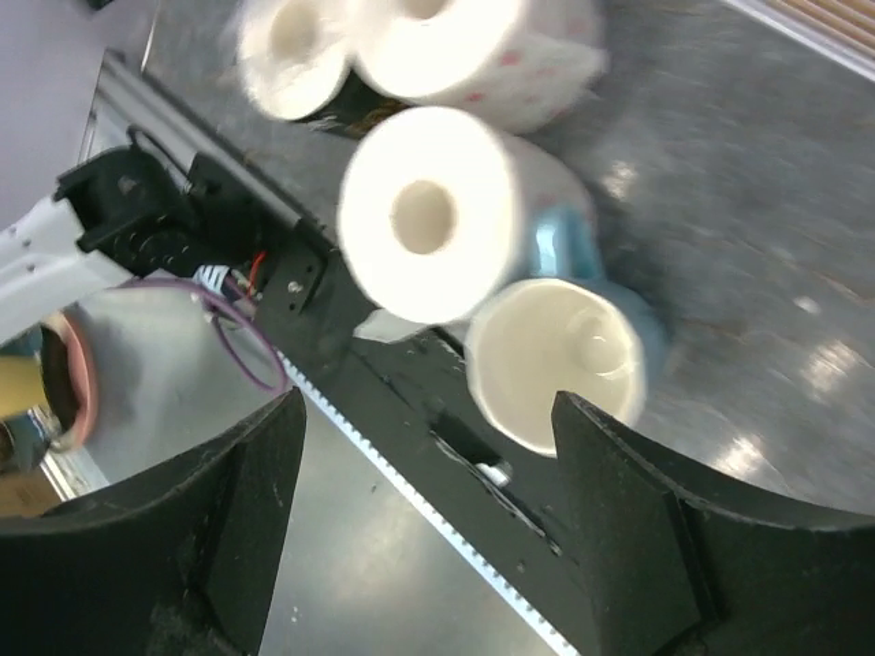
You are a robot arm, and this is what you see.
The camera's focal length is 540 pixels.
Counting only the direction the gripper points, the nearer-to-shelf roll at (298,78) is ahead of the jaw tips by 24.0 centimeters.
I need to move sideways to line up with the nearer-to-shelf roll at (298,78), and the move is 7.8 centimeters left.
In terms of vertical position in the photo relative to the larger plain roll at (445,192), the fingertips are further down.
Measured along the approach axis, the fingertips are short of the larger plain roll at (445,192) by 14.4 centimeters.
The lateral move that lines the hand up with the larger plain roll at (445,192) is 0.8 centimeters right.
